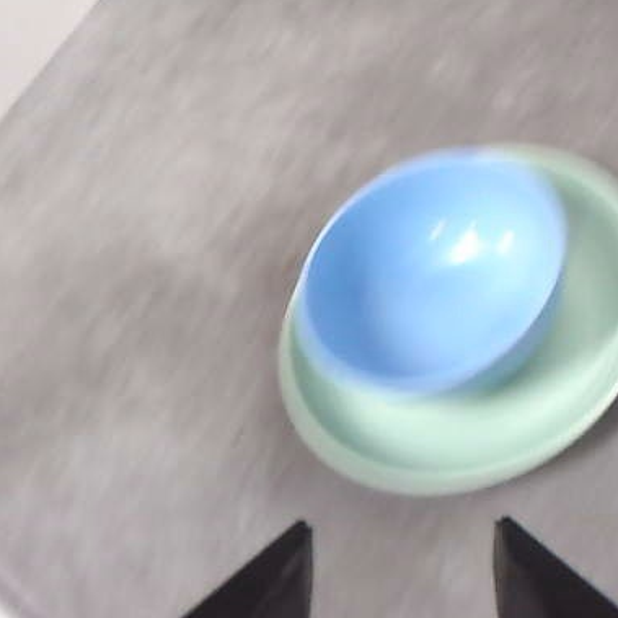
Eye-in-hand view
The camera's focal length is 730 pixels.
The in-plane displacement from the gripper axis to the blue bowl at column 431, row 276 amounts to 17 mm to the right and 27 mm down.
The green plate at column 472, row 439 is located 239 mm from the end effector's fingertips.
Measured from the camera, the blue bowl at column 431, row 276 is 405 mm away.
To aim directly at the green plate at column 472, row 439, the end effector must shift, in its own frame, down.
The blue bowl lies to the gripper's right.
